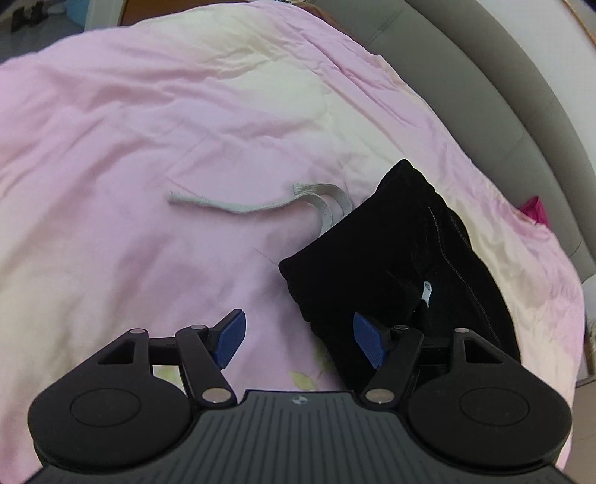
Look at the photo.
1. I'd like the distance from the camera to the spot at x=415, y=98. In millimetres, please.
approximately 679 millimetres
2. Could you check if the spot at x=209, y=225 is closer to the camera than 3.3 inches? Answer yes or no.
no
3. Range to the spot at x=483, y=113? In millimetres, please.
approximately 751 millimetres
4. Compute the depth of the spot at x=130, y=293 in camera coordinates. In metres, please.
approximately 0.146 metres
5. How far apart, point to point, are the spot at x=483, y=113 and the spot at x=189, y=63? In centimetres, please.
approximately 97.8 centimetres
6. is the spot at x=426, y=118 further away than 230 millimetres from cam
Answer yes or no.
yes
